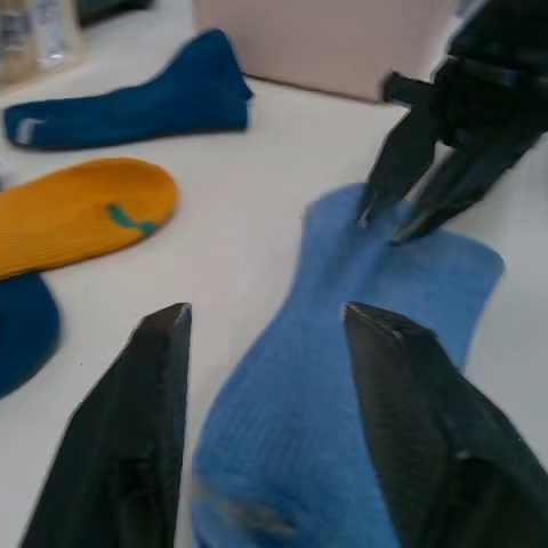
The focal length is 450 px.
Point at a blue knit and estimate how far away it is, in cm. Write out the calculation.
Position in the image: (201, 94)
Edges: (45, 149), (241, 74)
Apparent size = sqrt((241 - 45)^2 + (149 - 74)^2) = 210 px
True size: about 16.8 cm
Depth = focal length * true size / apparent size = 450 * 16.8 / 210 = 36.0 cm
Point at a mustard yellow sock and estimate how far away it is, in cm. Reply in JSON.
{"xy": [87, 210], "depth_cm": 26.8}
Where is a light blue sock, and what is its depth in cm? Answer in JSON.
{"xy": [285, 476], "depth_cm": 15.6}
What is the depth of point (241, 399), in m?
0.178
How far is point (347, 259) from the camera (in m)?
0.235
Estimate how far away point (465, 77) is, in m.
0.180
